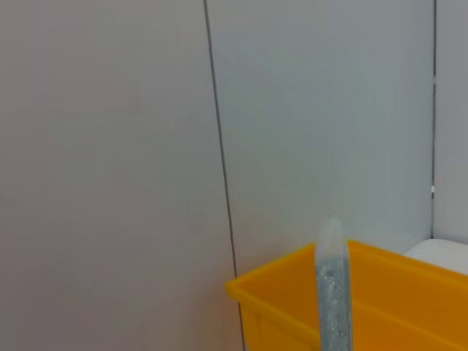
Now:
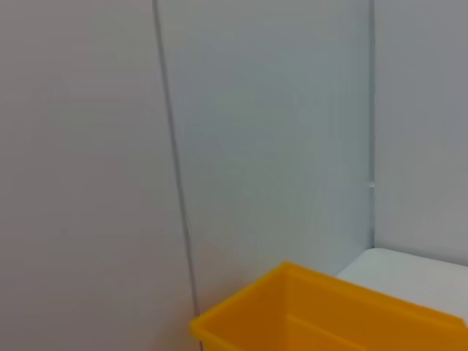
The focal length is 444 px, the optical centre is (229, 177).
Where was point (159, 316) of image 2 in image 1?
[196, 274]
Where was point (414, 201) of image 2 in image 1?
out of view
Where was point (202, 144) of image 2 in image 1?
[249, 101]
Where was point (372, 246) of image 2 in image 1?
[431, 237]
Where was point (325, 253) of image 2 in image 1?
[378, 237]
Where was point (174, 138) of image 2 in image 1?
[220, 91]
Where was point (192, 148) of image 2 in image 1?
[239, 104]
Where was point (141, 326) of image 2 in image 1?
[177, 282]
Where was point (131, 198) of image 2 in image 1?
[173, 148]
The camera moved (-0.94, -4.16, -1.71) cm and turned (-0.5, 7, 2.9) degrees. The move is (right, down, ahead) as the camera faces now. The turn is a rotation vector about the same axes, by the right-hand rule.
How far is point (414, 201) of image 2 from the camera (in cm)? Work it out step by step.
Match in image 1: out of view, so can't triangulate
Depth by eye: about 69.4 cm
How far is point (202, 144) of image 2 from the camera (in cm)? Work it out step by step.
Match in image 1: (249, 101)
Lens distortion: small
With the camera's turn undone = (249, 101) rotated by (0.5, -7, -2.9) degrees = (191, 97)
Parallax in y = 97 - 144 = -47 px
Pixels from centre = 97 - 177 = -80 px
Depth = (focal length * move down - pixels from centre * move ahead) / parallax = (444 * (-4.16) - (-80) * (-1.71)) / (-47) = (-1847.04 - 136.8) / (-47) = -1983.84 / (-47) = 42.2 cm
